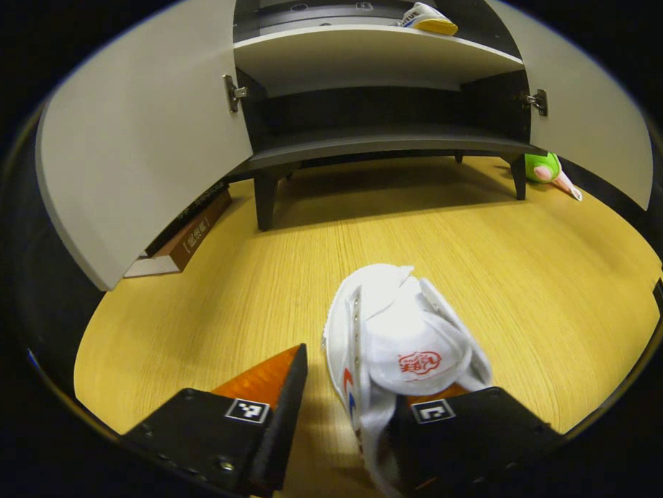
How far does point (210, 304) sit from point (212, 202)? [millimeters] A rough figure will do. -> 265
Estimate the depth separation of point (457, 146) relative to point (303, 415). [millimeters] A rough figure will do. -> 111
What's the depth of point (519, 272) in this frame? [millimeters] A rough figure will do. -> 191
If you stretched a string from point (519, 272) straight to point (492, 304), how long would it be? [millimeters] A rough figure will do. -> 66
